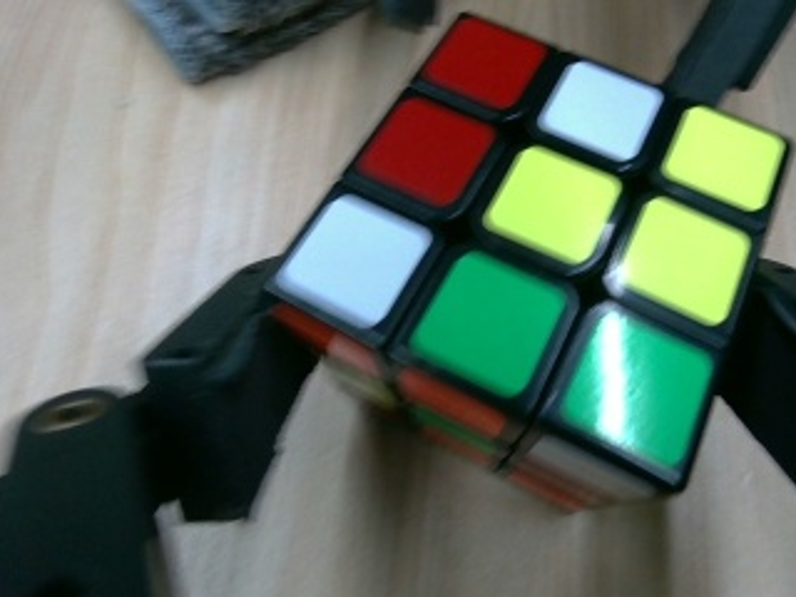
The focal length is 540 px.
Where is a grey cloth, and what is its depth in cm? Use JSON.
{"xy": [210, 53], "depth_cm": 14.4}
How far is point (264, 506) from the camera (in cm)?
10.9
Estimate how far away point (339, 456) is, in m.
0.113
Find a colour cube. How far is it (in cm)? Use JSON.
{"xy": [513, 274], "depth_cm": 6.3}
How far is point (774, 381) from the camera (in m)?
0.073
